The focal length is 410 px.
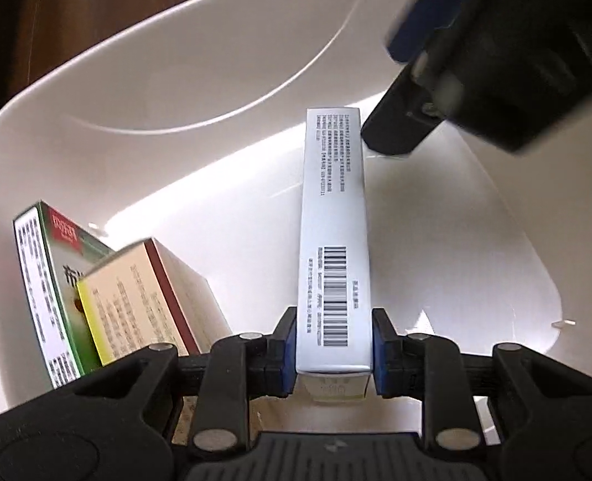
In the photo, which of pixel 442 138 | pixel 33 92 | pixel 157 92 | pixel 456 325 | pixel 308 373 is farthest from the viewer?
pixel 442 138

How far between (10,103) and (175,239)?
0.424 feet

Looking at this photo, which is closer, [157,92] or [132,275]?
[132,275]

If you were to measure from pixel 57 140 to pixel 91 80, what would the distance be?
0.04 m

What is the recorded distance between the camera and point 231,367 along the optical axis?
0.302 ft

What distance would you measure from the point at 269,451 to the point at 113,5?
2.527 ft

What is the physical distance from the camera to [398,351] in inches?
4.27

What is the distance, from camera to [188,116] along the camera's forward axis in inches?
8.54

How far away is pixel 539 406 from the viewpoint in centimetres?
6.2

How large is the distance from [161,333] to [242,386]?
7.7 centimetres

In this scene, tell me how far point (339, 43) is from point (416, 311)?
0.519 feet

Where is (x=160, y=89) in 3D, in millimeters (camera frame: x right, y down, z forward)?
(-70, -75, 192)

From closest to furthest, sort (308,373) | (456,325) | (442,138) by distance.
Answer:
(308,373)
(456,325)
(442,138)

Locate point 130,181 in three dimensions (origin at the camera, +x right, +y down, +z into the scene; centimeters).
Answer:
(-10.0, -3.4, 23.3)

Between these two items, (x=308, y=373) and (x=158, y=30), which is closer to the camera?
(x=308, y=373)

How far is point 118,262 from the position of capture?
159 millimetres

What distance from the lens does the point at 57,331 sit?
0.14 m

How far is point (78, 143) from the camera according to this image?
188mm

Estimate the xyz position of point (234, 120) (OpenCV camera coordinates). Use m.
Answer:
(-0.037, -0.069, 0.234)

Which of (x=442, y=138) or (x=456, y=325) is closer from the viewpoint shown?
(x=456, y=325)

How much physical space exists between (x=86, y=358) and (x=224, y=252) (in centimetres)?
11.6

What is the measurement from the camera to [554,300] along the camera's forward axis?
0.22m

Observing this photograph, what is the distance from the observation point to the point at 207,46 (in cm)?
18.2
